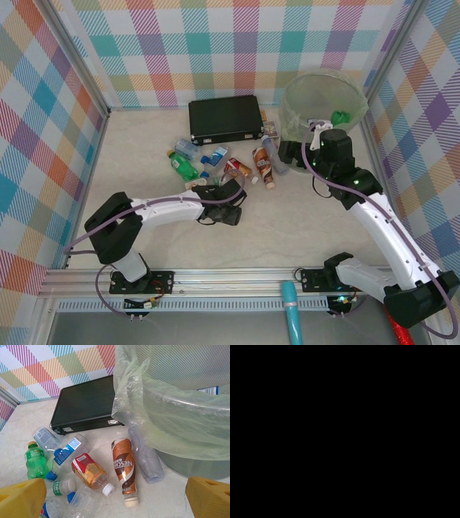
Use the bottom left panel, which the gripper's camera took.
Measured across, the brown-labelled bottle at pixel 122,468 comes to 4.6 cm.
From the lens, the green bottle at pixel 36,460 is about 44.7 cm away.
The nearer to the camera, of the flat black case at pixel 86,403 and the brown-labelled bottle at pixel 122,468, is the brown-labelled bottle.
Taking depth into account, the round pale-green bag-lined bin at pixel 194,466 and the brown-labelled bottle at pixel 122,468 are 15.5 cm apart.
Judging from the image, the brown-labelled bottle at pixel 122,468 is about 16.3 cm long.
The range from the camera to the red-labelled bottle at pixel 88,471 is 36.0 cm.
